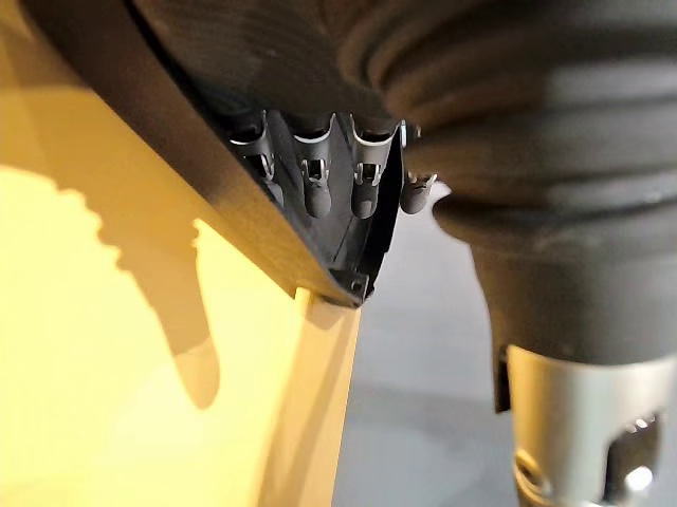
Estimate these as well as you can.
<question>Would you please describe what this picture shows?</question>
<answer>A close-up view shows dark, jointed mechanical parts with silver sections, beside a dark angled edge and a brightly lit yellow surface, with a blurry grey background.</answer>
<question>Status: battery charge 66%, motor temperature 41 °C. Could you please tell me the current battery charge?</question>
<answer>66%</answer>
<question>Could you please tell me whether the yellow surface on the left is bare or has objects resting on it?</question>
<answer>It looks bare, with only shadows falling across it.</answer>
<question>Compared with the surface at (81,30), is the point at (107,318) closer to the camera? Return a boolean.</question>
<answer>False</answer>
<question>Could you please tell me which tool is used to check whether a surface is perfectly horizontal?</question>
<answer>A spirit level</answer>
